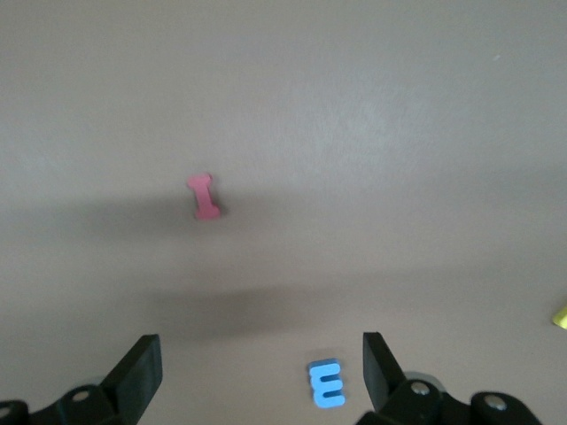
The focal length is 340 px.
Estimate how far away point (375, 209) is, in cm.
26.1
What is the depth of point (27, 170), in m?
0.243
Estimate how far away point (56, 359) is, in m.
0.263
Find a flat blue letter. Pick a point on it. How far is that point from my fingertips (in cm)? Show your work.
Where the fingertips would meet: at (262, 338), depth ~ 16.4 cm
Flat blue letter: at (327, 384), depth ~ 27.2 cm
Forward = object depth - fingertip depth = 27.2 - 16.4 = 10.8 cm
Right of the fingertips ~ 4.4 cm
Down from the fingertips ~ 7.6 cm
Straight-line distance = sqrt(forward**2 + right**2 + down**2) = sqrt(10.8**2 + 4.4**2 + 7.6**2) = 13.9 cm
